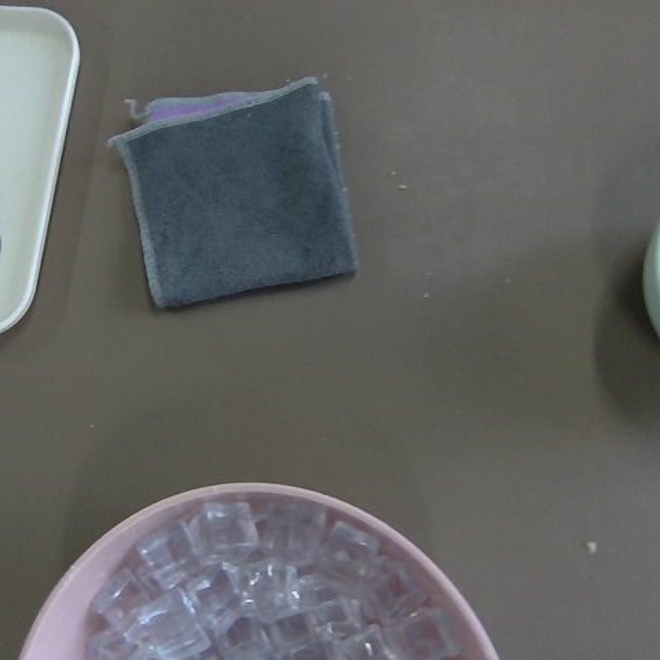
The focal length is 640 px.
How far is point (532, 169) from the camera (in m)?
0.373
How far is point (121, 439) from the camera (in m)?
0.369
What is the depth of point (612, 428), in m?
0.342
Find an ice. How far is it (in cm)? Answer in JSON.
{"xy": [224, 532], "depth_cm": 28.0}
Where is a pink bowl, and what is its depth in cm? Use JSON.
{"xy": [63, 626], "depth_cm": 27.4}
